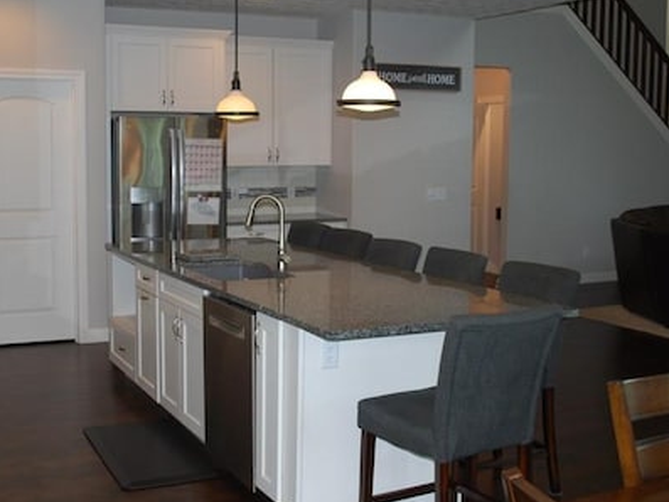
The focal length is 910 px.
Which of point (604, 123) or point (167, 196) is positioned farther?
point (604, 123)

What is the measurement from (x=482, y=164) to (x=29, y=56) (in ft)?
17.9

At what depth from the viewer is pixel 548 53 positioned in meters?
9.61

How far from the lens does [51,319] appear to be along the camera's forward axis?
6.92m

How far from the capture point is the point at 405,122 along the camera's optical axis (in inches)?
323

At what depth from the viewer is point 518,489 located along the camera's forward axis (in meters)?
1.52

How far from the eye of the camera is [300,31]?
835cm

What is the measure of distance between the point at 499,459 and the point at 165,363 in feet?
5.80

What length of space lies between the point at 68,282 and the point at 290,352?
13.0 ft

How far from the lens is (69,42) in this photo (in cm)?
667

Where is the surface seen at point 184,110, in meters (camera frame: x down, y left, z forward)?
(-1.13, 1.20, 7.20)

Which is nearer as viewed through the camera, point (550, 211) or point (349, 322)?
point (349, 322)

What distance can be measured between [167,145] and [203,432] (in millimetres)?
3156

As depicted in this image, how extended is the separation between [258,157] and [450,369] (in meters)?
5.20

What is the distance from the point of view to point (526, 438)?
10.6 ft

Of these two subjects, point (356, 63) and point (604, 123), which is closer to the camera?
point (356, 63)

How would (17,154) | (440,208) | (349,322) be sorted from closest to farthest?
(349,322) < (17,154) < (440,208)

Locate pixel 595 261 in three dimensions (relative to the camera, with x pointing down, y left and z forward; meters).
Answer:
(0.12, -2.86, 10.27)

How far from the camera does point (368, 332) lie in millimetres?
3234

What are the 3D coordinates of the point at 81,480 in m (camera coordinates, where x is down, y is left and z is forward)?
(1.04, 1.14, 4.09)

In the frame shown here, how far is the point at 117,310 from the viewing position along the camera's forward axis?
6389mm

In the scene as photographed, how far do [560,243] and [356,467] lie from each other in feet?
22.6

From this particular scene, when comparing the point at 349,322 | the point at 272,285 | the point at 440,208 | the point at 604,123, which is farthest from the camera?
the point at 604,123
